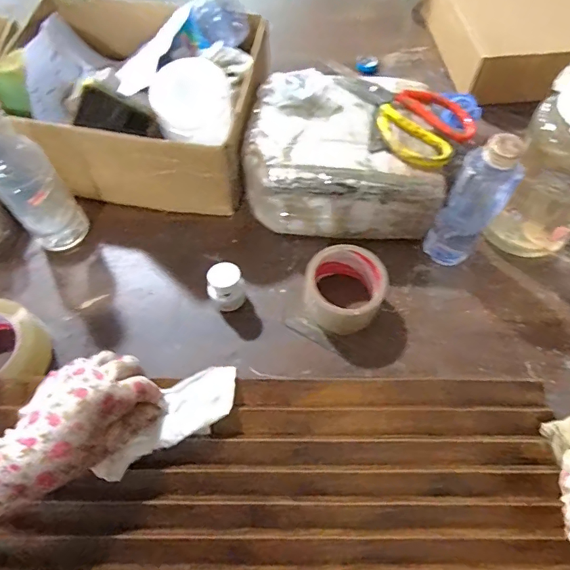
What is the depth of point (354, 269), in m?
0.483
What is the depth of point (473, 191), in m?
0.470
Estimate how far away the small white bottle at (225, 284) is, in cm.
51.4
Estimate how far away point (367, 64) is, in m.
0.739
